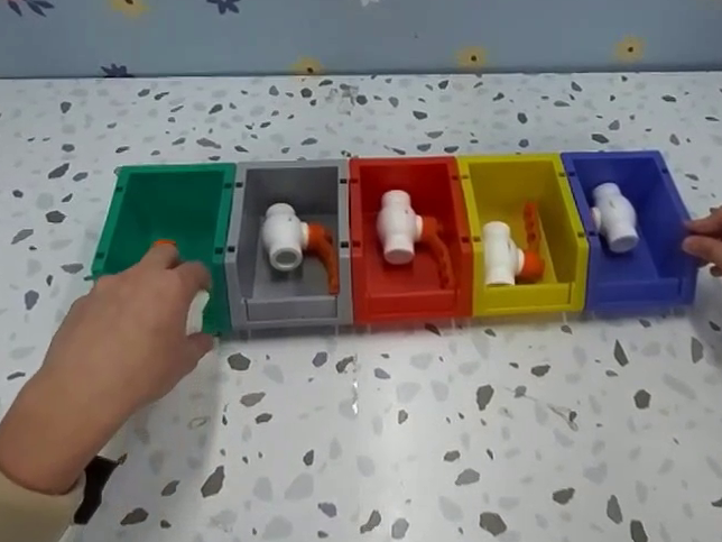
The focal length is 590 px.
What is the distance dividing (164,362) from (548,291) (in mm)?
329

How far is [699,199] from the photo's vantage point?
631mm

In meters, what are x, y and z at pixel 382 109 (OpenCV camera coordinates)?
(0.027, -0.201, 0.727)

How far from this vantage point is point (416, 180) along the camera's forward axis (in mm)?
602

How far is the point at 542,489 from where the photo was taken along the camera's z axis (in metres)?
0.465

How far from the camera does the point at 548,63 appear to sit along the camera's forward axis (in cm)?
75.5

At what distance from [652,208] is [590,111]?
0.648 feet

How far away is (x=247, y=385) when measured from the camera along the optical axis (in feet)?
1.737

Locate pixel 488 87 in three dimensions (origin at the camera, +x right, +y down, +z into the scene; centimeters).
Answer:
(16.6, -24.0, 74.7)

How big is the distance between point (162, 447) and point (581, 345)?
0.370m

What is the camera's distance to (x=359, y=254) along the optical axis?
51.5 centimetres

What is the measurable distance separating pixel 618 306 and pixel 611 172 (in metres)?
0.148

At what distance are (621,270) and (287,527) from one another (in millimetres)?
390

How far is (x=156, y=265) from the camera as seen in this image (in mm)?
409

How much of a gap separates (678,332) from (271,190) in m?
0.421

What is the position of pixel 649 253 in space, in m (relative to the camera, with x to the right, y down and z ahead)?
(0.297, -0.018, 0.580)

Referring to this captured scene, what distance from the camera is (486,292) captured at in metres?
0.529

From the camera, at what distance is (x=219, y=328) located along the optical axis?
1.809 ft
